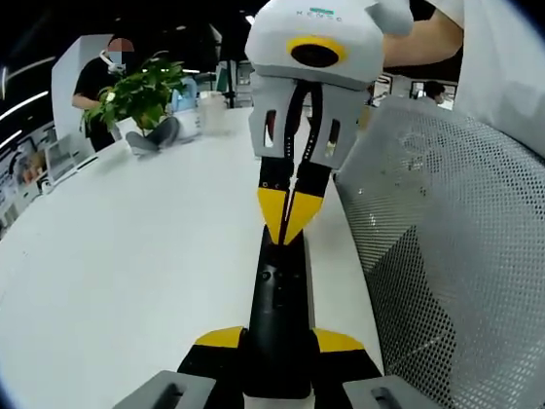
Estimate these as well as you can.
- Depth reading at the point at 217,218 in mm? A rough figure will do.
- 230 millimeters
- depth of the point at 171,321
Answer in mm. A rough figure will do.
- 121 millimeters
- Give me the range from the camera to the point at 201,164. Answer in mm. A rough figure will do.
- 390 millimeters
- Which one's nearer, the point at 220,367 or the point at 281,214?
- the point at 220,367
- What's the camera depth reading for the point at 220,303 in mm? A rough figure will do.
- 137 millimeters
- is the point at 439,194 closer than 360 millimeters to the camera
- yes
